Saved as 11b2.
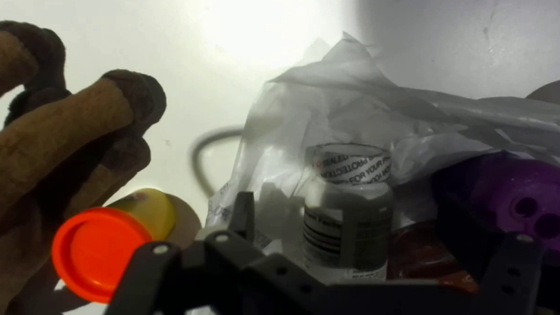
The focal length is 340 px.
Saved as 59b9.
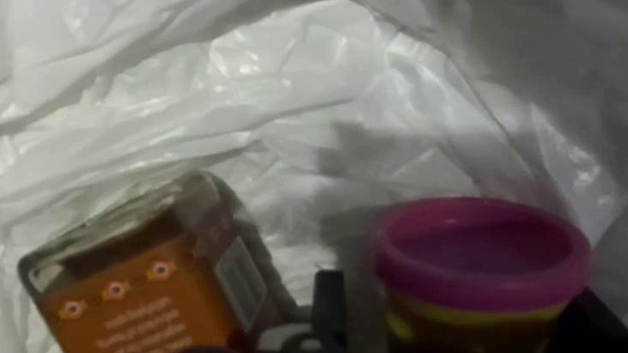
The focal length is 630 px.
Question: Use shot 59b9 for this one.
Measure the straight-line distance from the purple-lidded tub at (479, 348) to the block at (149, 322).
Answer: 7.4 cm

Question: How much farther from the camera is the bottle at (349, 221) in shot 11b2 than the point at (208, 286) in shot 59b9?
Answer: 2.4 cm

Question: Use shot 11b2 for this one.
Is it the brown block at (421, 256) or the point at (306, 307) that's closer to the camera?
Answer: The point at (306, 307)

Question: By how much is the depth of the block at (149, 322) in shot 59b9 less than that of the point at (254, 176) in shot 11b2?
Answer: 3.7 cm

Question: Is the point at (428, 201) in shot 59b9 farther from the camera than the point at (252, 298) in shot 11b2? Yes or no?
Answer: Yes

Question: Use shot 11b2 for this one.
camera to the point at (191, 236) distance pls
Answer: 22.8 cm

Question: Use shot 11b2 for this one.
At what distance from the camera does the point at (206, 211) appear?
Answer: 22.4 cm

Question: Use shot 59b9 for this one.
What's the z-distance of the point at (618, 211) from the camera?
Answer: 15.8 cm

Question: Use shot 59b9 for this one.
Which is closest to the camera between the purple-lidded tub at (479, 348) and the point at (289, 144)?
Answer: The purple-lidded tub at (479, 348)

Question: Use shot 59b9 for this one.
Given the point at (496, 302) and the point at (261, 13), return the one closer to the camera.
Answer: The point at (496, 302)

